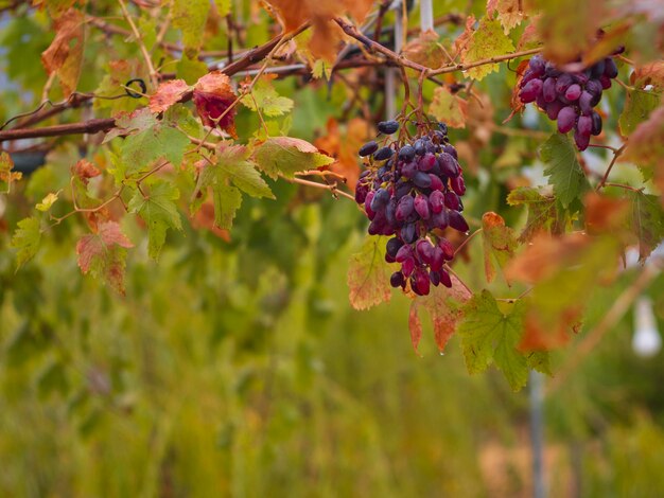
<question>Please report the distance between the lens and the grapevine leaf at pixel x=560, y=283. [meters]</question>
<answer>1.08 metres</answer>
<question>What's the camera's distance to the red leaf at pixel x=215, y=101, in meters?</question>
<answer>1.67 metres</answer>
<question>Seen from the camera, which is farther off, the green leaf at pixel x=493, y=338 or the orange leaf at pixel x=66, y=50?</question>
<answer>the orange leaf</answer>
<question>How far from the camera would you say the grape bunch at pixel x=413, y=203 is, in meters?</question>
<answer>1.48 metres</answer>
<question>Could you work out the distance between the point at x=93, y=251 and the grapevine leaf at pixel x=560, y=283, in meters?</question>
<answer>0.78 metres</answer>
